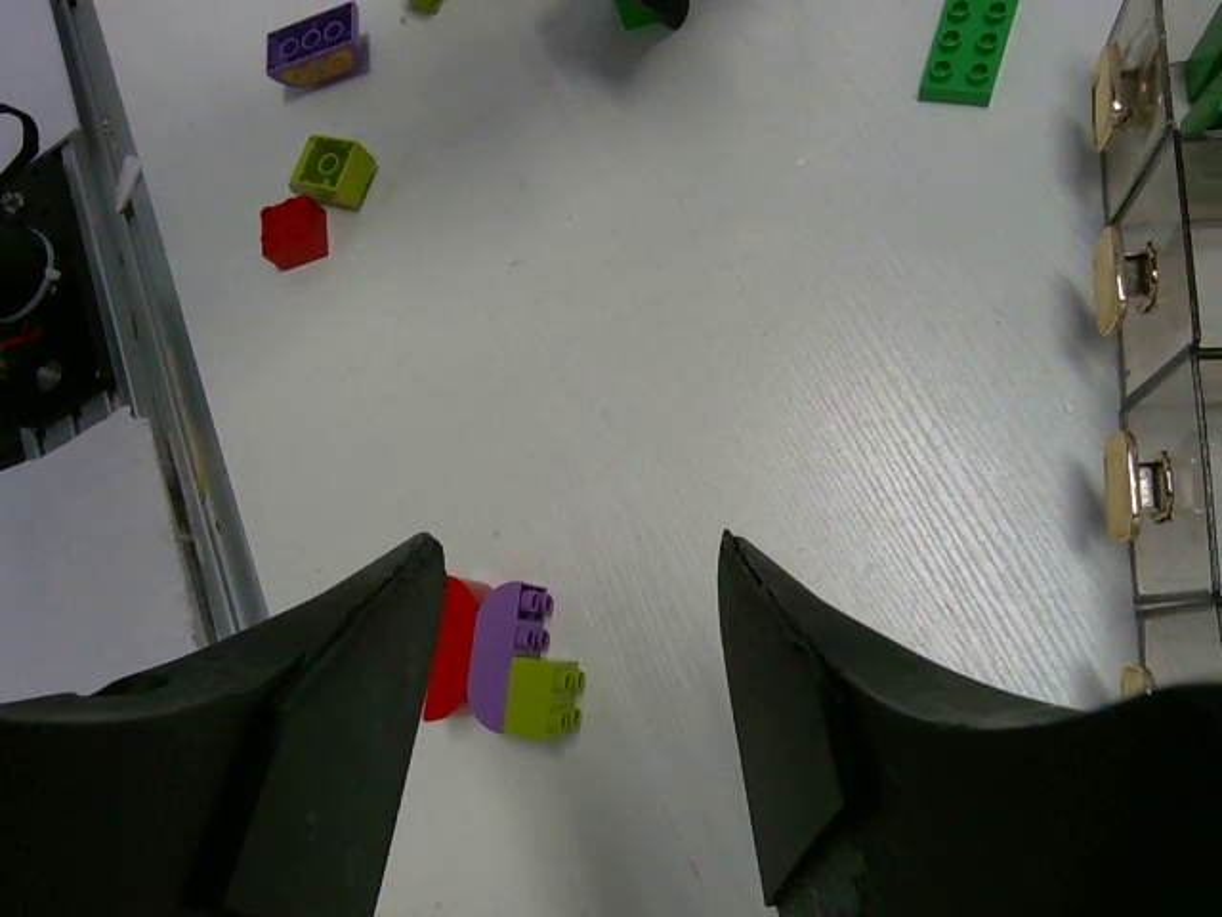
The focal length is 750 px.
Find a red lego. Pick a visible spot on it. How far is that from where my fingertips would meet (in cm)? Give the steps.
Where the fingertips would meet: pixel (579, 553), depth ≈ 14.9 cm
Red lego: pixel (294, 224), depth ≈ 43.0 cm
Ahead = object depth - fingertip depth = 43.0 - 14.9 = 28.1 cm
Right of the fingertips ≈ -17.7 cm
Down from the fingertips ≈ -15.8 cm
Distance = sqrt(ahead^2 + right^2 + down^2) = sqrt(28.1^2 + (-17.7)^2 + (-15.8)^2) = 36.8 cm
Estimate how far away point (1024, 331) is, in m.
0.315
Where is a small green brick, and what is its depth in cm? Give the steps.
Pixel: (545, 686)
Edges: (541, 737), (548, 659)
Size in pixels = sqrt((548 - 541)^2 + (737 - 659)^2) = 78 px
Physical size ≈ 3.1 cm
Depth = focal length * physical size / size in pixels = 750 * 3.1 / 78 = 29.8 cm
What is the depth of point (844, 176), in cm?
35.5
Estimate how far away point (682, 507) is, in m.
0.342
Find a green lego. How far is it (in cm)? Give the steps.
Pixel: (974, 27)
Edges: (934, 40), (1000, 59)
Size in pixels = sqrt((1000 - 934)^2 + (59 - 40)^2) = 69 px
Physical size ≈ 3.1 cm
Depth = focal length * physical size / size in pixels = 750 * 3.1 / 69 = 33.7 cm
